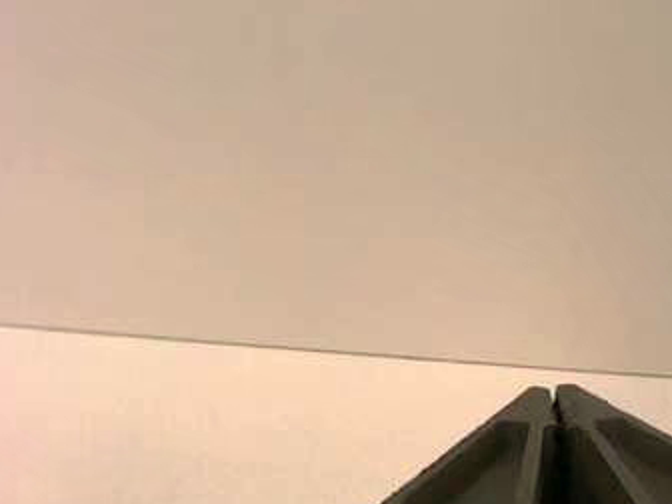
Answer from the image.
I'm trying to figure out if the point at (37, 347) or the point at (651, 185) is closer to the camera. Which?
A) the point at (651, 185) B) the point at (37, 347)
Answer:
A
distance camera the point at (545, 317)
A) 155 mm B) 316 mm C) 642 mm D) 76 mm
Answer:
C
How far is the point at (177, 253) from me, looking through this camera?
A) 735 mm B) 1559 mm
Answer:
A
How far would I have to move to get from the point at (651, 185) to the point at (545, 317) in a straight line?
A) 256 mm B) 78 mm C) 141 mm
Answer:
C
How far does the point at (365, 495) lie from the point of view of this shot?
A) 598 mm B) 2562 mm C) 1238 mm
Answer:
A
What is the distance between the camera and the point at (443, 229)?
A) 1207 mm B) 2309 mm C) 631 mm D) 4417 mm
Answer:
C
